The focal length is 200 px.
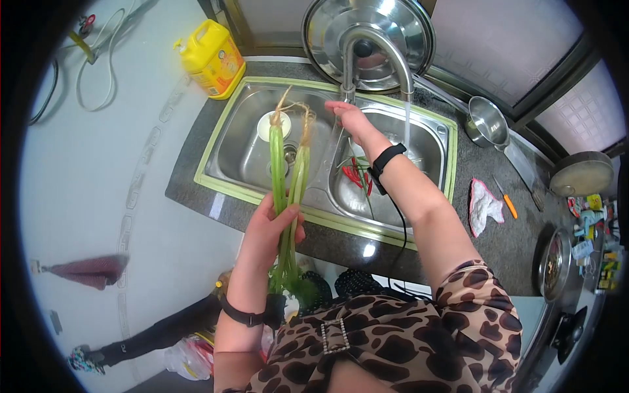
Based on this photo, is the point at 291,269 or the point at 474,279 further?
the point at 291,269

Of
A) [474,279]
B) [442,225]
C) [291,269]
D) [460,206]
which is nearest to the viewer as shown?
[474,279]

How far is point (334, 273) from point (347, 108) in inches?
38.53

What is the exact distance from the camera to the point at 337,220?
1.657 feet

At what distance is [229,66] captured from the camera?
50.7 centimetres

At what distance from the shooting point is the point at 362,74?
560 mm

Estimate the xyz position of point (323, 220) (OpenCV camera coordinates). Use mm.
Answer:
(-10, 54, 506)

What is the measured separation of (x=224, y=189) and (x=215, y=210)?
67 millimetres

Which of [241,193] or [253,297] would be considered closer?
[253,297]

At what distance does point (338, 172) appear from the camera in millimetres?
639

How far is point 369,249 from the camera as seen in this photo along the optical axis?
0.487 metres

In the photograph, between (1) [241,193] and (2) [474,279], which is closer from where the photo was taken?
(2) [474,279]

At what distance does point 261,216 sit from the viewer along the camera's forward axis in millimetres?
294

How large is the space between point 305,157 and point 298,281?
0.841 ft

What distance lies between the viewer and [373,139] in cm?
37.0

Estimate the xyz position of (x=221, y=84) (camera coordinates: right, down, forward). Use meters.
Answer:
(-0.348, -0.379, 0.515)

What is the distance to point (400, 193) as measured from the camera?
33.5 cm

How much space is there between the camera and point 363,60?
462mm

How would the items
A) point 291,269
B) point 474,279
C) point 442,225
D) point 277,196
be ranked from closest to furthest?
point 474,279 < point 442,225 < point 277,196 < point 291,269

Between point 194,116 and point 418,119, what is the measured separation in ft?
2.518

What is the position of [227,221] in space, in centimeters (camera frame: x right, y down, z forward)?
(-28.7, 6.3, 52.7)

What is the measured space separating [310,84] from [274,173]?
45.0 centimetres

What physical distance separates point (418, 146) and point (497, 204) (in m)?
0.337
